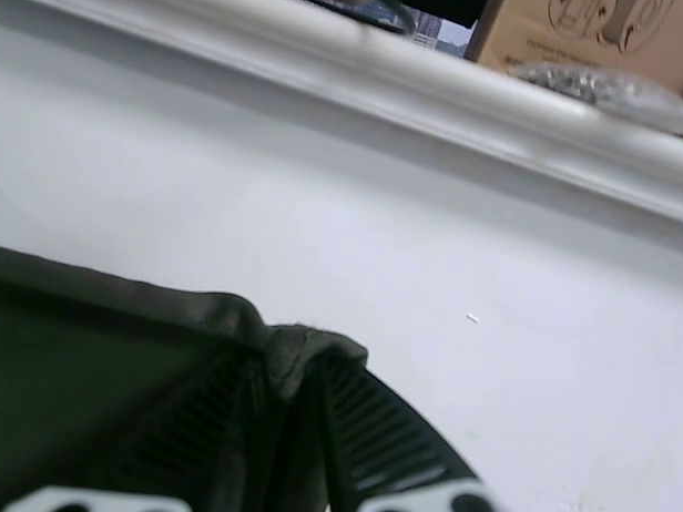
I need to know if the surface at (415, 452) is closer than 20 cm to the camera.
yes

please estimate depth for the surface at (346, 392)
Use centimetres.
about 10.5 cm

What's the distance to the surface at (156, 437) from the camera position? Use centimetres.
about 8.7 cm

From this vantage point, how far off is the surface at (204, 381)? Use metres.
about 0.102 m

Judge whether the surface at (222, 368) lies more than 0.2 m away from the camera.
no

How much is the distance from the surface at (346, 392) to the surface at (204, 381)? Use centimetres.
about 2.9 cm

